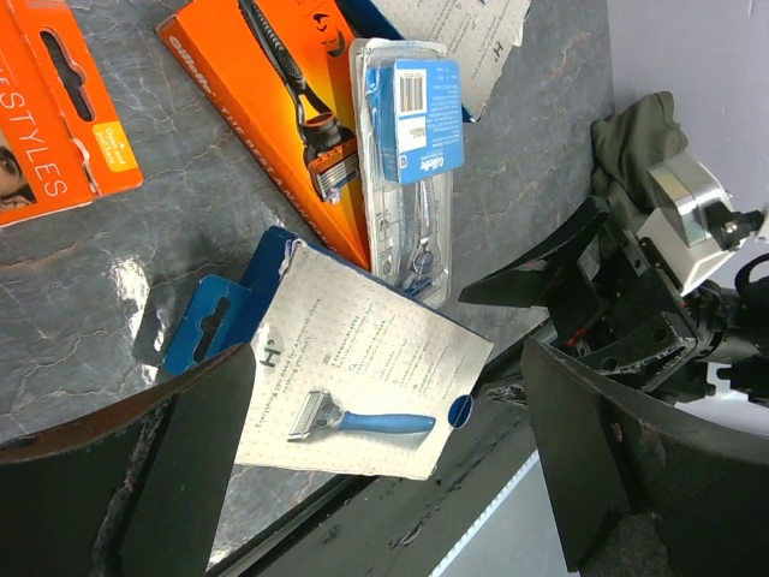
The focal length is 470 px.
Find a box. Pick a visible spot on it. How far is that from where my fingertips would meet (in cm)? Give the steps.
Where the fingertips would meet: pixel (386, 349), depth ~ 14.9 cm
Box: pixel (367, 375), depth ~ 27.4 cm
Ahead = object depth - fingertip depth = 27.4 - 14.9 = 12.5 cm
Right of the fingertips ~ -1.2 cm
Down from the fingertips ~ 3.1 cm
Straight-line distance = sqrt(ahead**2 + right**2 + down**2) = sqrt(12.5**2 + (-1.2)**2 + 3.1**2) = 12.9 cm
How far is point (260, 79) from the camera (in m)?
0.245
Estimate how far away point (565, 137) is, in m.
0.583
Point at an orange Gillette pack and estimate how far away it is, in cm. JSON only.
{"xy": [268, 60], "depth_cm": 24.9}
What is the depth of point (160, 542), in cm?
8.9
